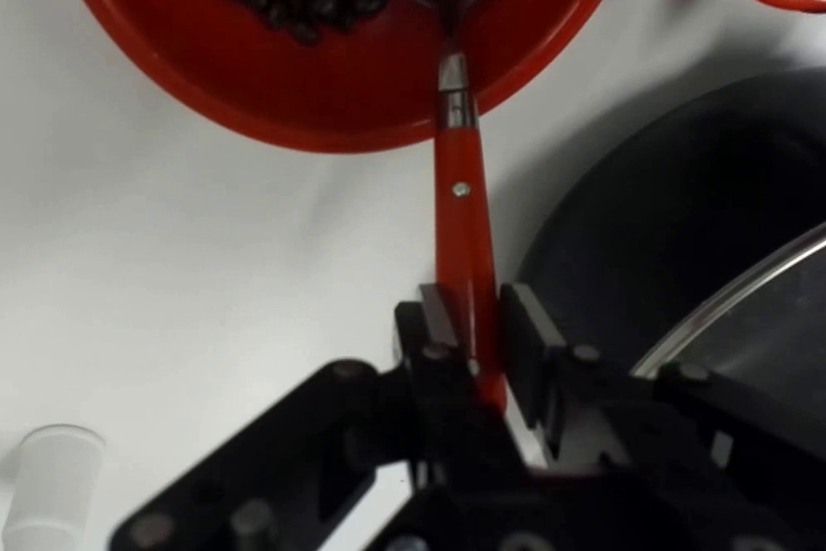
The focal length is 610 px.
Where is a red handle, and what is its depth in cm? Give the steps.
Position in the image: (464, 236)
Edge pixels: (452, 129), (472, 359)
Size in pixels = √((472 - 452)² + (359 - 129)²) = 231 px
Physical size ≈ 6.7 cm
Depth = focal length · physical size / size in pixels = 610 · 6.7 / 231 = 17.7 cm
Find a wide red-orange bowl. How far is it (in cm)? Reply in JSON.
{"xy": [335, 96], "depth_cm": 21.0}
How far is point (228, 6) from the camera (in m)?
0.209
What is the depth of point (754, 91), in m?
0.251
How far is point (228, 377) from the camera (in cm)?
31.8
